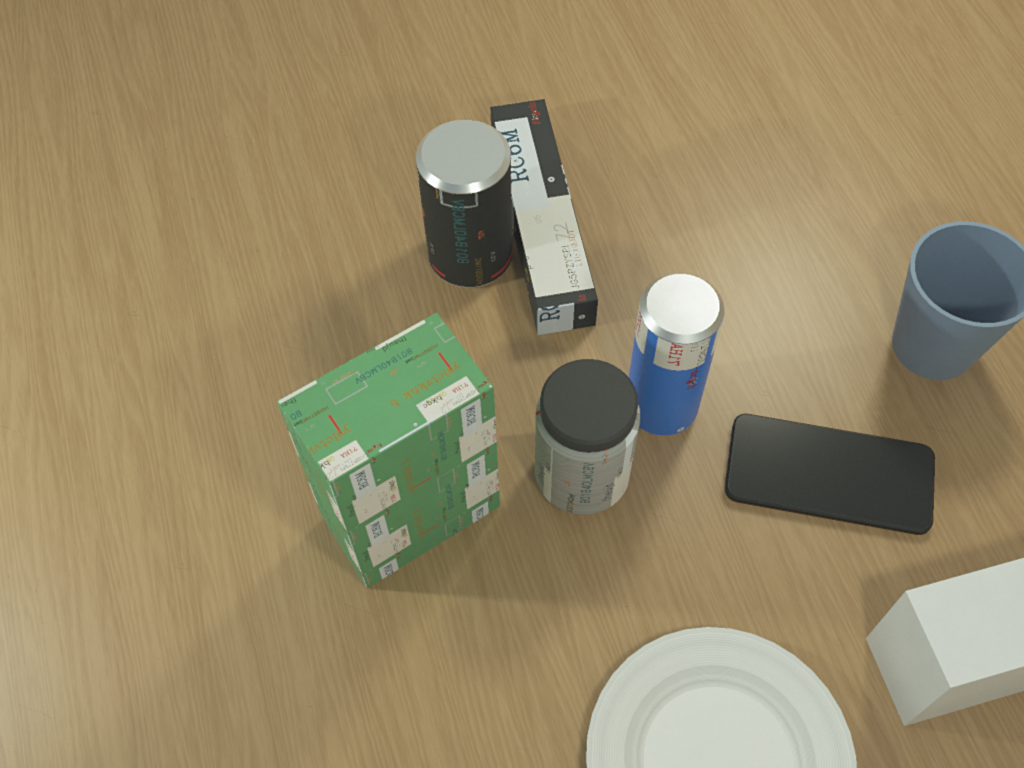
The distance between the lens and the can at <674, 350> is 722 mm.
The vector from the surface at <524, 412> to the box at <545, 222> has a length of 149 mm.
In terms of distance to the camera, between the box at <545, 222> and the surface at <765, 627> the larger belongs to the box at <545, 222>.
